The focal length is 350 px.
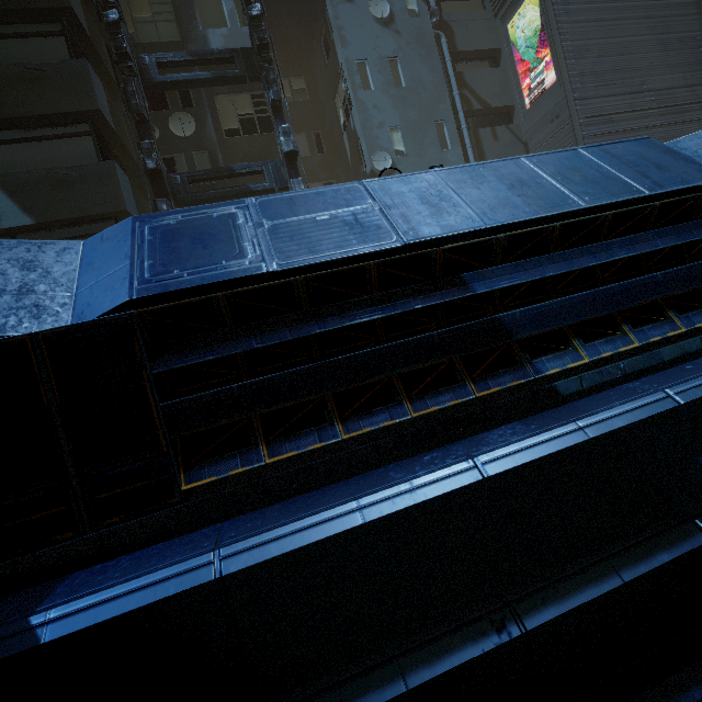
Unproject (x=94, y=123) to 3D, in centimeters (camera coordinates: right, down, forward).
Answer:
(-785, -698, 1076)

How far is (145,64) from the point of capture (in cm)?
1156

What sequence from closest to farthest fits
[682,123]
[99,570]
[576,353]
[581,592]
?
1. [99,570]
2. [581,592]
3. [576,353]
4. [682,123]

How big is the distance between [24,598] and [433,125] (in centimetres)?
1889

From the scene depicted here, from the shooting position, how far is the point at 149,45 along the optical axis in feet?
43.9

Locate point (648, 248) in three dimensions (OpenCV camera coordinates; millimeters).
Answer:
(2439, -840, 2875)

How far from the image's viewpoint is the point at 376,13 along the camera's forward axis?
601 inches

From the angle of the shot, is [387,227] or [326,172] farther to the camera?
[326,172]

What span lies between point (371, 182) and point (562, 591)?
10.7ft

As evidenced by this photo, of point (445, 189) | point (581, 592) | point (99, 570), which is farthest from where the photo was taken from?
point (445, 189)

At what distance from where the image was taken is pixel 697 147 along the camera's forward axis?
12.7ft

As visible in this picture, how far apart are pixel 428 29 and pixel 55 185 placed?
16554mm

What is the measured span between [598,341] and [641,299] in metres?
0.51

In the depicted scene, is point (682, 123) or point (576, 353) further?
point (682, 123)

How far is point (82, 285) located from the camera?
248 cm

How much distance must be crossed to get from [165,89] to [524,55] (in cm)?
3048

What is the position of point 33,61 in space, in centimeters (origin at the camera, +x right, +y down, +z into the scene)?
(-929, -845, 1027)

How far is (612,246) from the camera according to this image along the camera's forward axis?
2840 mm

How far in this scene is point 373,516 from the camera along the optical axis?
1880 millimetres

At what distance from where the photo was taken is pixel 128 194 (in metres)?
10.9

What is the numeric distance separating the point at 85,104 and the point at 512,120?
19326 millimetres

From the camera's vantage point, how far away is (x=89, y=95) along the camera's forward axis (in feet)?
33.6

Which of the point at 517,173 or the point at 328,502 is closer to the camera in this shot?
the point at 328,502
